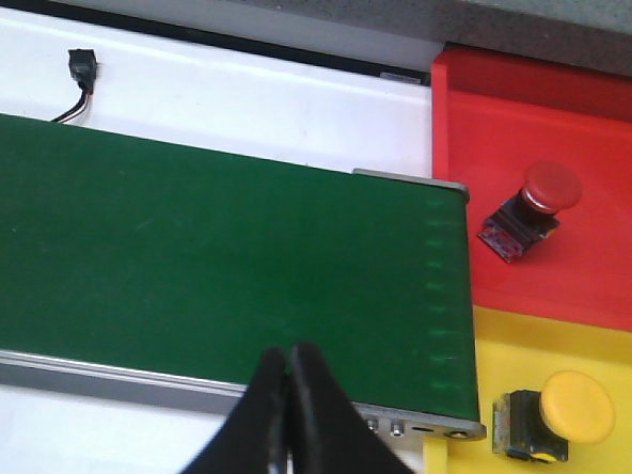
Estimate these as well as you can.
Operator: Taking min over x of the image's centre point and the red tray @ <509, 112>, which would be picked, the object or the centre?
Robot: the centre
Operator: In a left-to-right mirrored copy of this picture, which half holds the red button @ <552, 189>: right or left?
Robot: left
